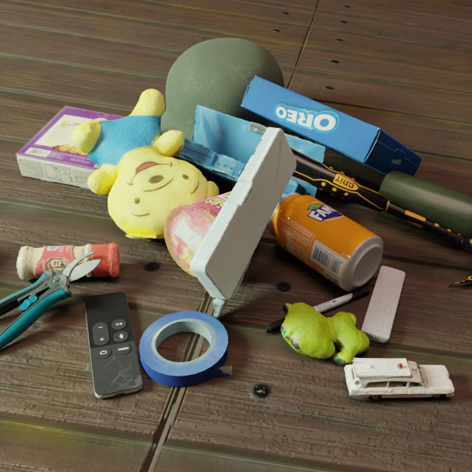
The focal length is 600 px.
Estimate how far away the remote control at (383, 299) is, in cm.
73.9
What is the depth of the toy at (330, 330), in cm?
66.9
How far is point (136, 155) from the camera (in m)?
0.772
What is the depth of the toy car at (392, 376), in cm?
62.7
